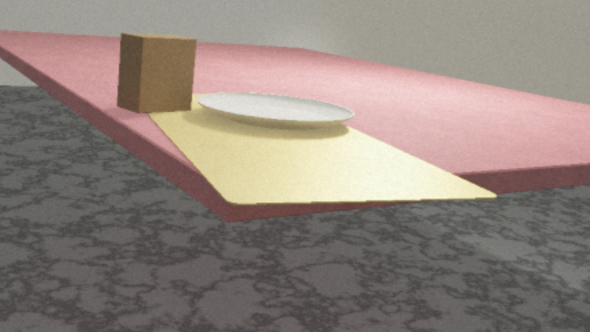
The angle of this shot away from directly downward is 76°.
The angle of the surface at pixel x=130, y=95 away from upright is 0°.
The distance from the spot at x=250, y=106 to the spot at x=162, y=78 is 0.15 metres.
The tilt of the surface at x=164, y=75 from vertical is 0°.
